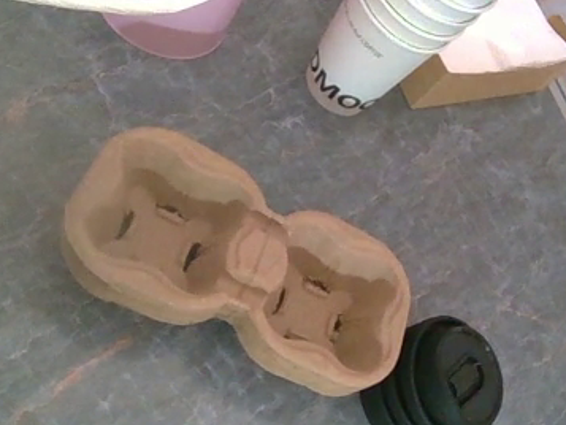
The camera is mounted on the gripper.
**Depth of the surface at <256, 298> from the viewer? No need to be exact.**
approx. 37 cm

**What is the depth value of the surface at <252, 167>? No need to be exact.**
approx. 48 cm

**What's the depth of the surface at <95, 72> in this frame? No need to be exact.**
approx. 46 cm

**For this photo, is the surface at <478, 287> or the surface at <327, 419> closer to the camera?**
the surface at <327, 419>

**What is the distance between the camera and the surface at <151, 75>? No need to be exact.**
approx. 48 cm

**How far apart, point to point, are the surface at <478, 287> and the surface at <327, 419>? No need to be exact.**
approx. 19 cm

